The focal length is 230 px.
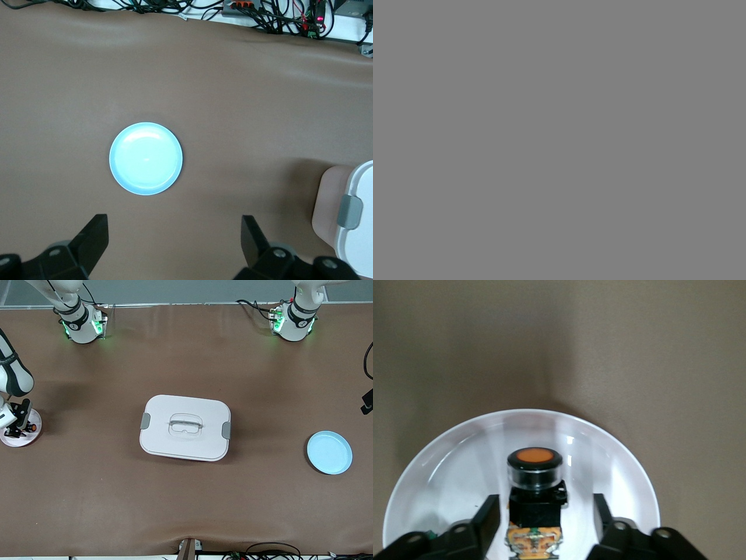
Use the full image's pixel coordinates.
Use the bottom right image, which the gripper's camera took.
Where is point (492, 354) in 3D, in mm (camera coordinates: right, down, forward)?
(-45, -44, 147)

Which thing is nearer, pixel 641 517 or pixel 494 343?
pixel 494 343

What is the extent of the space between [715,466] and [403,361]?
0.777 feet

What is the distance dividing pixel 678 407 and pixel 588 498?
0.094m

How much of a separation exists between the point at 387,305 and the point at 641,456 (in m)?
0.196

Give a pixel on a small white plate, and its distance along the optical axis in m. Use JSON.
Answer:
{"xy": [443, 455], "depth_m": 0.147}

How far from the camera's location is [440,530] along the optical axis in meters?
0.154

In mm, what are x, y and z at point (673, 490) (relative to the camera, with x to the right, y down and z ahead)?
(89, 55, 177)

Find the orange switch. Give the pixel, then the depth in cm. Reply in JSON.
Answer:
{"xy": [534, 482], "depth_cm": 12.7}

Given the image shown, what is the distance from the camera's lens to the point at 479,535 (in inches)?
4.63

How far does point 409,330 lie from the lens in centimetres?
14.0

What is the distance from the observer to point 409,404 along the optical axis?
148 mm

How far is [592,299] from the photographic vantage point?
147mm

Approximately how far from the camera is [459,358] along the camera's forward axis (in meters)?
0.146

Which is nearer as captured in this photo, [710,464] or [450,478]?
[450,478]

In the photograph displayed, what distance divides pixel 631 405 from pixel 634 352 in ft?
0.121

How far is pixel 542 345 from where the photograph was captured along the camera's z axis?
14.9 centimetres

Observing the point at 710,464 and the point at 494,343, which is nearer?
the point at 494,343

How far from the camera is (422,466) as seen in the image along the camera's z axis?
0.473 ft
